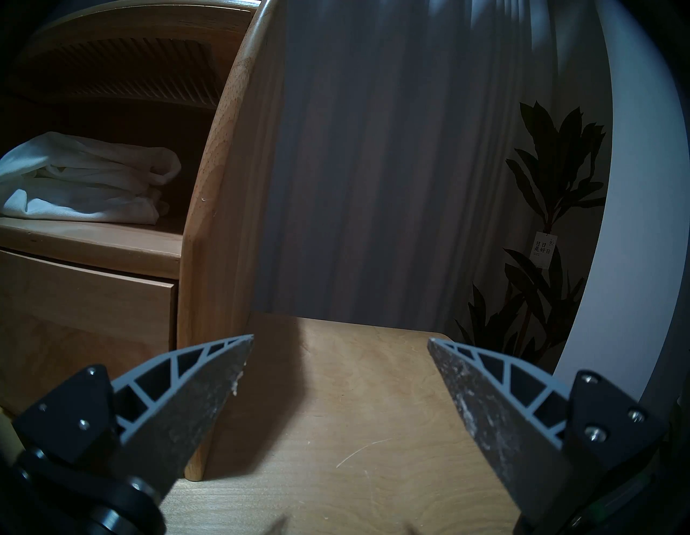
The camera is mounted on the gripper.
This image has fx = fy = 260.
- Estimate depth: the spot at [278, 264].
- 102.1 centimeters
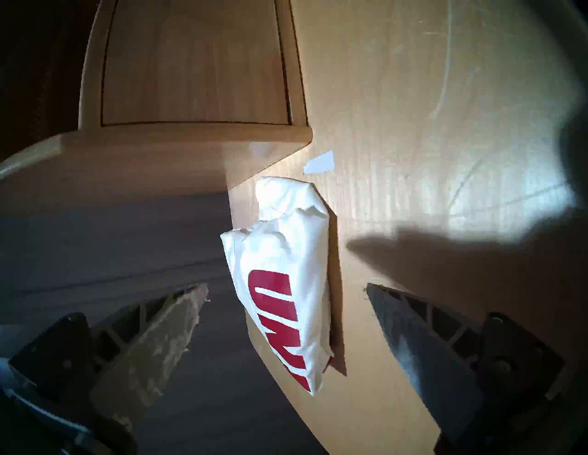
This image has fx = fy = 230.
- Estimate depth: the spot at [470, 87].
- 7.7 centimeters
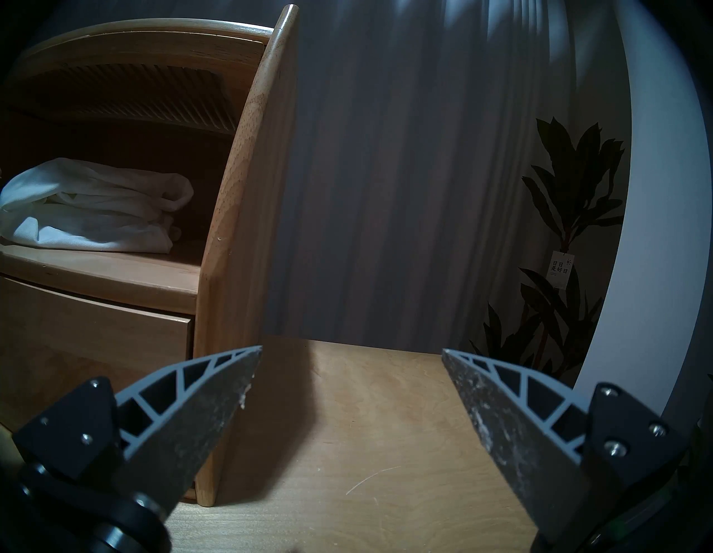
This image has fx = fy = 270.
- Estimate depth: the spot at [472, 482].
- 24.7 centimeters
